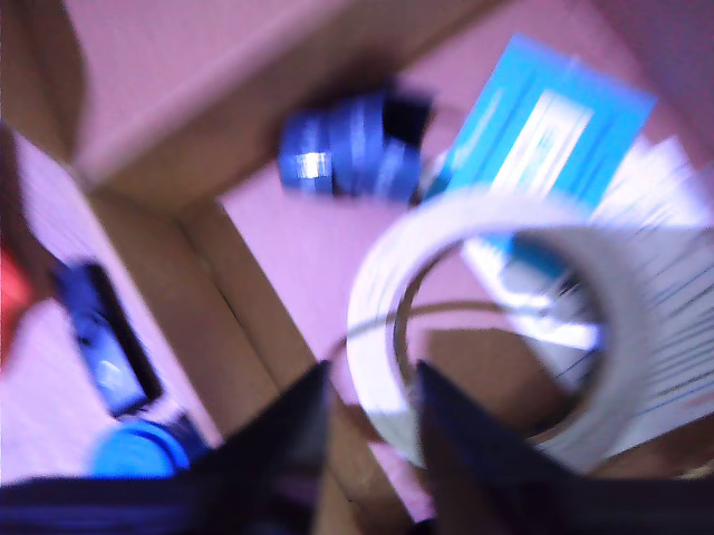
I need to know if the spot at pixel (201, 36) is closer than 0.09 m to the camera. Return a boolean.
False
Which one is deeper in the image, the spot at pixel (104, 44) or the spot at pixel (435, 249)?
The spot at pixel (435, 249)
Tell me how far into the scene the spot at pixel (254, 79) sits, measured from the camera. (Unit: m)
Approx. 0.169 m
Estimate how far from the lens the spot at pixel (76, 256) is. (Unit: m)
Approx. 0.228 m
Say the depth of the spot at pixel (173, 173). (Unit: m)
Approx. 0.189 m
If I'm looking through this camera, how far away is the spot at pixel (52, 22), in m?
Approx. 0.173 m
If I drew a straight line from the spot at pixel (52, 22) to the spot at pixel (173, 173), how long would it be, in m?
Approx. 0.062 m
